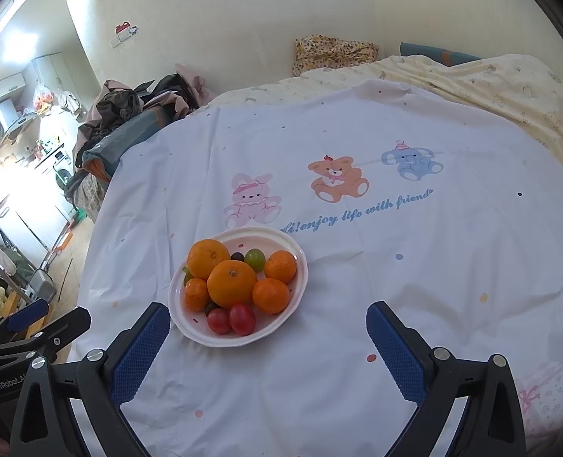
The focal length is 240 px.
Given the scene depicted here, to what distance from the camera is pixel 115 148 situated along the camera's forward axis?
1.631 feet

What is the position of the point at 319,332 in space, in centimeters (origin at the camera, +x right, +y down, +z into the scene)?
(4.2, 11.3, 24.0)

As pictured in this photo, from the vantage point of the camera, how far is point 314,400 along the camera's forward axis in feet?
0.60

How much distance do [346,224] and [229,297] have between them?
0.20m

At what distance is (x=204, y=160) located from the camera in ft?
1.87

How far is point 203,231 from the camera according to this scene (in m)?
0.41

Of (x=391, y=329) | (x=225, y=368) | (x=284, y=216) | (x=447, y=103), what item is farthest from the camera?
(x=447, y=103)

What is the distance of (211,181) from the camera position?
504 millimetres

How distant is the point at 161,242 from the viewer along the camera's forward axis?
39.9 centimetres

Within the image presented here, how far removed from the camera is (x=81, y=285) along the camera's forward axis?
0.36 m

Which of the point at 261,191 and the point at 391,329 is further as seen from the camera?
the point at 261,191

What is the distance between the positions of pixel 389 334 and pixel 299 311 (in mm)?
190

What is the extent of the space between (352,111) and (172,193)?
0.55 metres

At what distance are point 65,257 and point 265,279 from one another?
7.355 ft

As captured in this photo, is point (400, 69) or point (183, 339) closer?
point (183, 339)

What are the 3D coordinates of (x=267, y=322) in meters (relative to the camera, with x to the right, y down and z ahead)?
(-0.015, 0.106, 0.256)

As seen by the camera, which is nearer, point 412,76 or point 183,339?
point 183,339

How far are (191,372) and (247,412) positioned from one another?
85mm

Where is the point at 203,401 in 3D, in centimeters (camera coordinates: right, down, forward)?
(-8.3, 19.0, 20.3)

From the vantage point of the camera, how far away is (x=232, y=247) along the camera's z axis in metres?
0.37

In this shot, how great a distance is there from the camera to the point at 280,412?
18.1 centimetres

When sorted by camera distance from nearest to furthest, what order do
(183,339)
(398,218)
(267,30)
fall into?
1. (183,339)
2. (398,218)
3. (267,30)

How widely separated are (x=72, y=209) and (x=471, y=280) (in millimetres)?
3011
